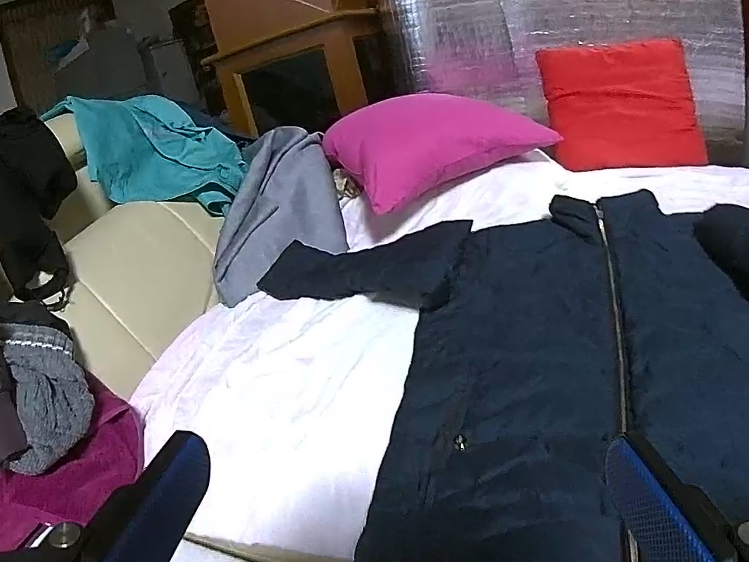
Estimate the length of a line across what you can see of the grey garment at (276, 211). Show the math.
Real size ≈ 23.2 cm
Edges: (223, 223), (337, 198)
Apparent size = sqrt((337 - 223)^2 + (223 - 198)^2) = 117 px
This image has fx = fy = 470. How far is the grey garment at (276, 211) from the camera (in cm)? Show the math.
Distance = focal length * real size / apparent size = 470 * 23.2 / 117 = 93.2 cm
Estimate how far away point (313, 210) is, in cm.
89.4
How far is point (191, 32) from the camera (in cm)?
385.6
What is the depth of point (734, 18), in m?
0.84
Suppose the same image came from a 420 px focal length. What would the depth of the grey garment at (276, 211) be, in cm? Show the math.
Distance = focal length * real size / apparent size = 420 * 23.2 / 117 = 83.3 cm
